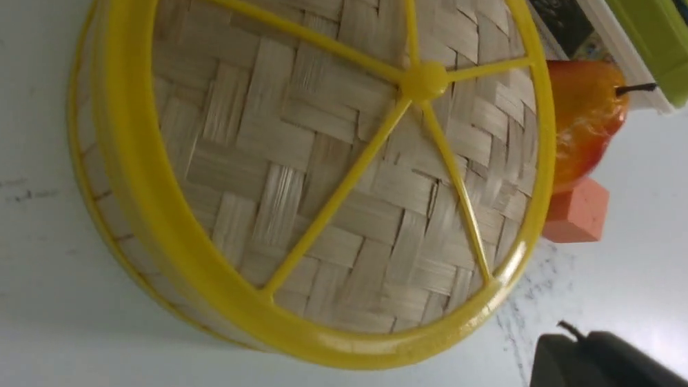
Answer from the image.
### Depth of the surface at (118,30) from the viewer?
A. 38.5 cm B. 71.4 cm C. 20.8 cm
C. 20.8 cm

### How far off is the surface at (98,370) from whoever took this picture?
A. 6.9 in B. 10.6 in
B. 10.6 in

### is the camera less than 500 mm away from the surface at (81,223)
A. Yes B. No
A. Yes

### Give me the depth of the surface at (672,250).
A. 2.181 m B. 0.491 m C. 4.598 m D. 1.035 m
B. 0.491 m

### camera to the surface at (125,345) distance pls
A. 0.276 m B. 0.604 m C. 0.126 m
A. 0.276 m

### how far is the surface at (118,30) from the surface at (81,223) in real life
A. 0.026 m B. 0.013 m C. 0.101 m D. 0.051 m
C. 0.101 m

